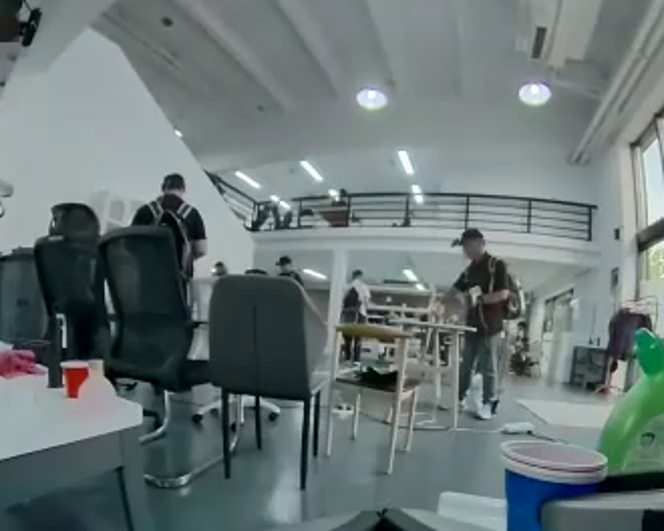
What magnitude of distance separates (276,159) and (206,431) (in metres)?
6.743

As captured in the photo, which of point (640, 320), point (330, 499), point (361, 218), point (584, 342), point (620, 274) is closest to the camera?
point (330, 499)

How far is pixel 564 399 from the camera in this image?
2851mm

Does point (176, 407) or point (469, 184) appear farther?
point (469, 184)

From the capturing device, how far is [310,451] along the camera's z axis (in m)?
1.354

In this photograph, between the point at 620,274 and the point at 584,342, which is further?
the point at 584,342

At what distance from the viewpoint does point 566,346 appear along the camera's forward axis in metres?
4.286

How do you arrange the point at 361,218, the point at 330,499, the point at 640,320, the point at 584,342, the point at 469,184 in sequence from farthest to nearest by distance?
the point at 361,218 > the point at 469,184 > the point at 584,342 > the point at 640,320 > the point at 330,499

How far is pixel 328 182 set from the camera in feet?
24.496

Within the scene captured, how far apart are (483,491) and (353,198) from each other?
6489mm

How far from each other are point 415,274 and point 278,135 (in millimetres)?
4535

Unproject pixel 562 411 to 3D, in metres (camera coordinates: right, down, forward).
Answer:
(2.343, 1.377, 2.267)

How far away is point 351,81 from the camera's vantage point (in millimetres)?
6412

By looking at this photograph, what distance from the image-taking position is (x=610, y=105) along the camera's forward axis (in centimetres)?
349.0

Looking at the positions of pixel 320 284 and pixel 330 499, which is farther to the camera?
pixel 320 284

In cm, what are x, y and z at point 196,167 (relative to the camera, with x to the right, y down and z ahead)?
(-189.8, -141.5, 429.7)

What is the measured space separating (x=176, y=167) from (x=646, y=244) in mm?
6708

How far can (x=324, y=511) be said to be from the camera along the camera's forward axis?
837 millimetres

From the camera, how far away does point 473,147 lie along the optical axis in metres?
5.818

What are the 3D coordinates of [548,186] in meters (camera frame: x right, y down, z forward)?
(4.129, -1.809, 5.206)

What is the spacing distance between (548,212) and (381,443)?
5667mm

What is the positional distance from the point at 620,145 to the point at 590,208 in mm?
1309

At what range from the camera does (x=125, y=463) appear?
0.486 metres
